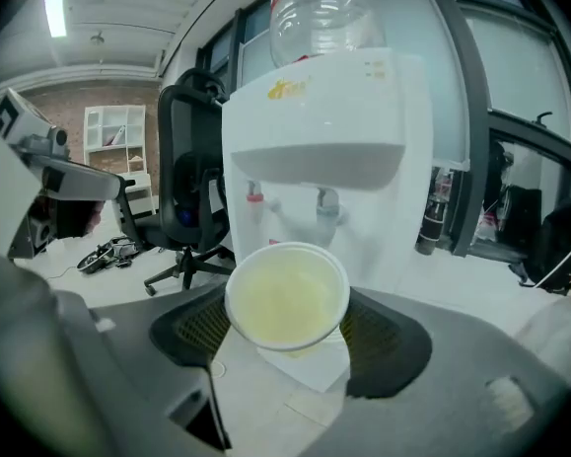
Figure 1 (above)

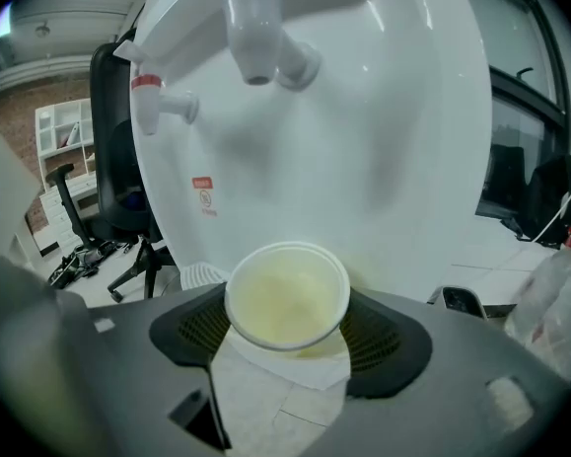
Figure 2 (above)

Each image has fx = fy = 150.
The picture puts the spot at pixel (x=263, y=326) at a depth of 79mm.
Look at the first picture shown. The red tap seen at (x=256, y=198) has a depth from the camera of 201mm.
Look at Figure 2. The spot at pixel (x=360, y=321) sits 65mm from the camera.
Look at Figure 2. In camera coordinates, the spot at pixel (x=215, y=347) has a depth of 66mm.
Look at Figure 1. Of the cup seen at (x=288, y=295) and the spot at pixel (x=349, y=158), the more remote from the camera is the spot at pixel (x=349, y=158).
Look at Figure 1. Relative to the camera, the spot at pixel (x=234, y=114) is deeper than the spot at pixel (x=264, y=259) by 82mm.
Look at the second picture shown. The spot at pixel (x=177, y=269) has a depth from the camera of 734mm.
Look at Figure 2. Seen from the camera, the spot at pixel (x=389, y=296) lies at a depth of 63mm.
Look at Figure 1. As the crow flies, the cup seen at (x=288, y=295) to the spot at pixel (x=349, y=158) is 126mm.
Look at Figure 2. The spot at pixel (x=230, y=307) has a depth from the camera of 76mm.
